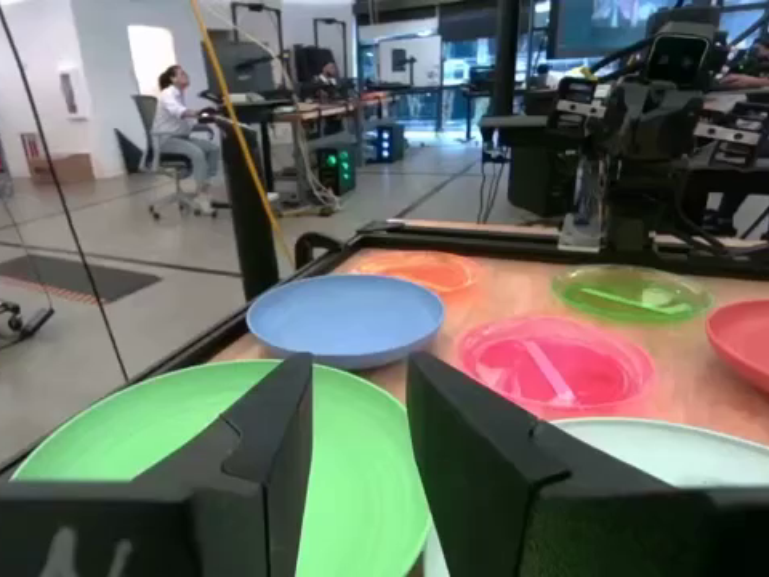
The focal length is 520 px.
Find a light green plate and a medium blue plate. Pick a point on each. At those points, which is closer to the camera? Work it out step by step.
Light green plate: at (367, 515), depth ≈ 31.6 cm
Medium blue plate: at (358, 319), depth ≈ 56.4 cm
Comparison: 31.6 < 56.4
Closer to the camera: light green plate
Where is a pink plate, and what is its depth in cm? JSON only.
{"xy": [763, 330], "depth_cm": 45.5}
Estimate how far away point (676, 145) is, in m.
0.467
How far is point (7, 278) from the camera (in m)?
3.916
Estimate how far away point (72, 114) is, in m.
5.930
